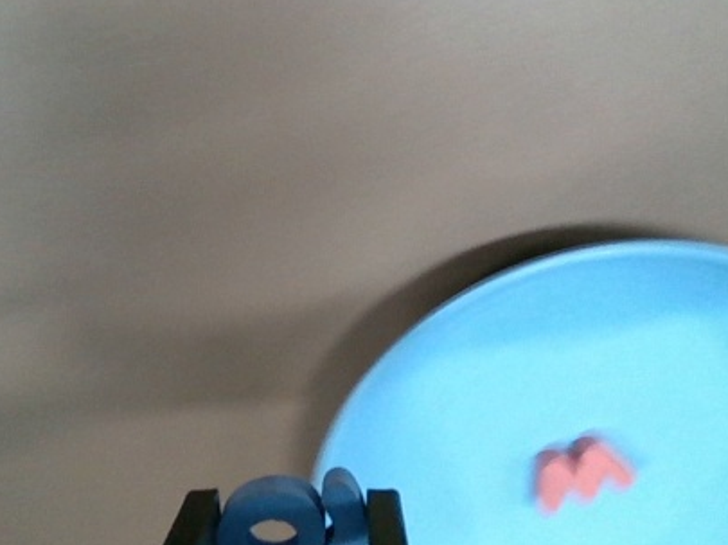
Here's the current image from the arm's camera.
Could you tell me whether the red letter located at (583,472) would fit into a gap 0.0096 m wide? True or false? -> false
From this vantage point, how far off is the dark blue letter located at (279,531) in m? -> 0.158 m
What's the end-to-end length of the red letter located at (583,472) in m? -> 0.032 m
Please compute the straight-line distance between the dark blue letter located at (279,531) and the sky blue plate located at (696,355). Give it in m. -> 0.157 m
